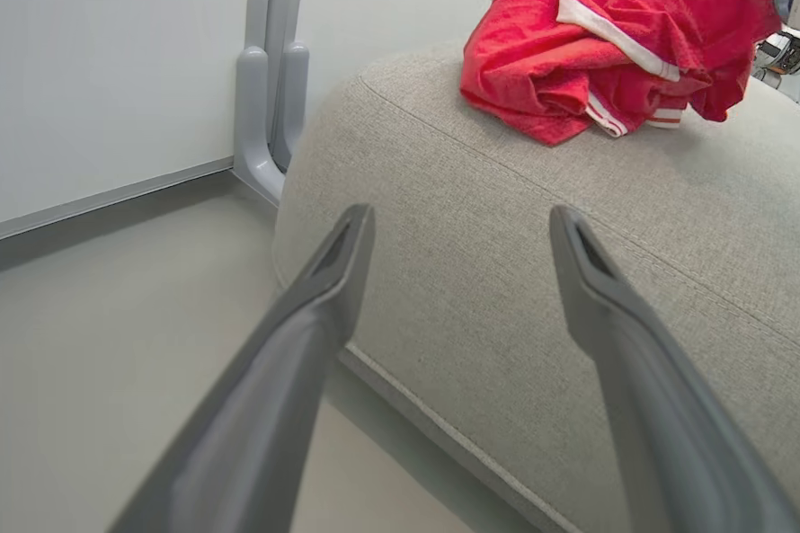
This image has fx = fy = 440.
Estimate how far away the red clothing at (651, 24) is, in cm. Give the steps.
Real span ≈ 20.8 cm
Edges: (465, 56), (771, 4)
Apparent span = √((771 - 465)² + (56 - 4)²) = 310 px
Depth = focal length · real span / apparent span = 440 · 20.8 / 310 = 29.5 cm
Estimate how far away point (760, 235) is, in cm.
28.7
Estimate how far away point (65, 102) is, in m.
0.427
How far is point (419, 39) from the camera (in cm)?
83.2
